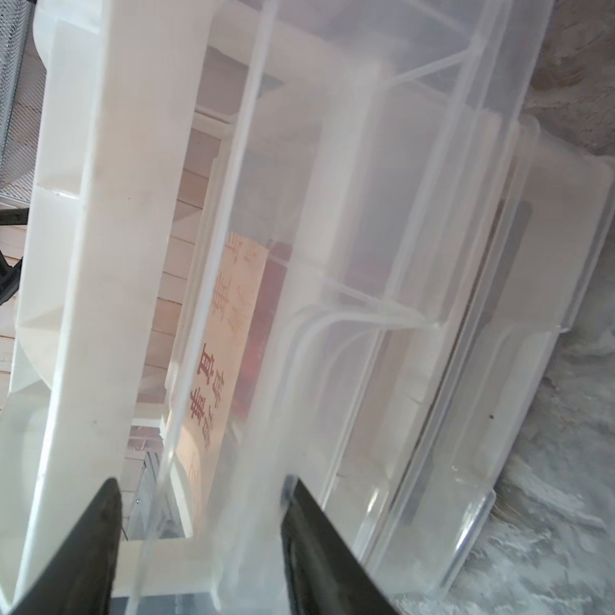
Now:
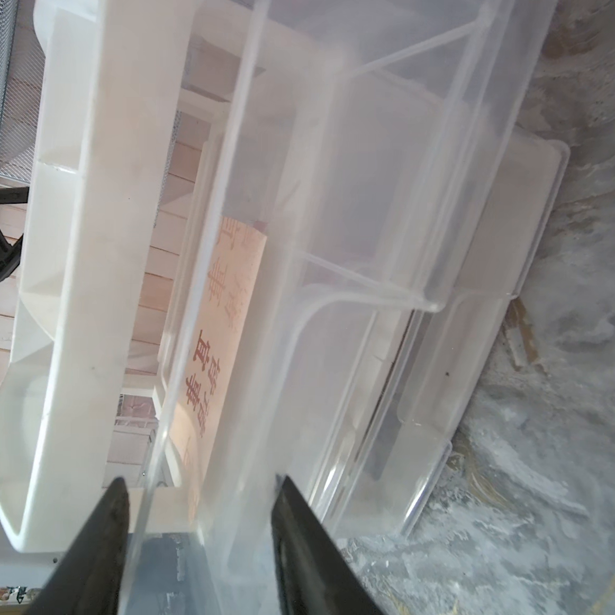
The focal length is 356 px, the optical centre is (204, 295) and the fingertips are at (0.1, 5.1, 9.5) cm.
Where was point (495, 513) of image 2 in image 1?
[510, 529]
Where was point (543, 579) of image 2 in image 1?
[564, 596]
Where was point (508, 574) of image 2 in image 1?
[528, 593]
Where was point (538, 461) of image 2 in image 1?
[551, 474]
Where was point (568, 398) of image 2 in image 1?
[577, 410]
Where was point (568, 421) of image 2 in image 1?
[579, 433]
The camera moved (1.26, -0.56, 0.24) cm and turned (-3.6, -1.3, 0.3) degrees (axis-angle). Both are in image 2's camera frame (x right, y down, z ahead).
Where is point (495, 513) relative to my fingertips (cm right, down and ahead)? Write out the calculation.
Same point in image 1: (510, 529)
Lens distortion: small, but non-square pixels can throw off triangulation
Estimated depth ≈ 19.0 cm
Right of the camera ≈ 15.6 cm
Down from the camera ≈ 10.9 cm
Offset = (right, down, depth) - fingertips = (15.6, 10.9, 19.0) - (0.1, 5.1, 9.5) = (15.5, 5.8, 9.5) cm
Between the fingers? no
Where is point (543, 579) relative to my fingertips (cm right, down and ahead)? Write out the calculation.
Same point in image 1: (564, 596)
Lens distortion: small
Without the rotation = (564, 596) rotated by (3.6, 1.3, -0.3) degrees = (564, 564)
Shift in x = 564 - 543 = 21 px
Pixels from centre = 564 - 204 = 360 px
Depth = (focal length * move right - pixels from centre * move ahead) / shift = (356 * 1.26 - 360 * 0.24) / 21 = (448.56 - 86.4) / 21 = 362.16 / 21 = 17.2 cm
Right of the camera ≈ 16.5 cm
Down from the camera ≈ 12.8 cm
Offset = (right, down, depth) - fingertips = (16.5, 12.8, 17.2) - (0.1, 5.1, 9.5) = (16.4, 7.7, 7.7) cm
Between the fingers? no
